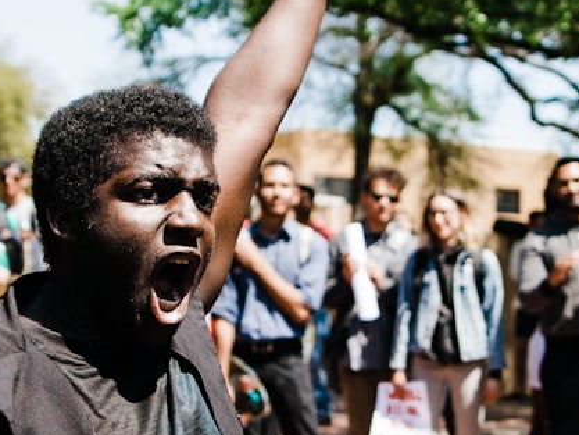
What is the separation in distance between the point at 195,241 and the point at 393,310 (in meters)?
5.98

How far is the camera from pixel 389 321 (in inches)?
314

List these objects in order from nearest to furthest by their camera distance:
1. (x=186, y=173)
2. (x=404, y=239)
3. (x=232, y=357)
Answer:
(x=186, y=173), (x=232, y=357), (x=404, y=239)

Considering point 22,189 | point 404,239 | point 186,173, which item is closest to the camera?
point 186,173

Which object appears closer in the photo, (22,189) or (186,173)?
(186,173)

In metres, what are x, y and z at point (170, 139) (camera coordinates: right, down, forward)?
(-0.22, -0.14, 2.16)

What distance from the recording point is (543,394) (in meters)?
7.75

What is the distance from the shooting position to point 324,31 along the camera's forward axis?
2902 centimetres

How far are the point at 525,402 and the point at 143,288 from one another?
12.2m

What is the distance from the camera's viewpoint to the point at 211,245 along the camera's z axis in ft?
7.24

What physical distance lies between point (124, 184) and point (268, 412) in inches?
198

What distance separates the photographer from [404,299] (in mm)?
7687

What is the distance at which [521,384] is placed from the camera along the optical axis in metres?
13.6

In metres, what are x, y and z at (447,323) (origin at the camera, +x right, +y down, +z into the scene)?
(1.01, 0.68, 7.57)

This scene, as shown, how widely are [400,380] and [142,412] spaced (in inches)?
219

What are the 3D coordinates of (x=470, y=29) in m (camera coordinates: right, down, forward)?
(2.31, -2.41, 15.32)

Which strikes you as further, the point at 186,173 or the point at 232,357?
the point at 232,357

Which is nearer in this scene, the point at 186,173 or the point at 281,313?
the point at 186,173

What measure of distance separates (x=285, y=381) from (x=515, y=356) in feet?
21.3

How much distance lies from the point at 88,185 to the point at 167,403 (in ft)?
1.42

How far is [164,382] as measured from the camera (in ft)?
7.22

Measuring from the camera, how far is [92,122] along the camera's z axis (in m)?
2.18

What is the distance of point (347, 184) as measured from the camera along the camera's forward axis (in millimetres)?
46928
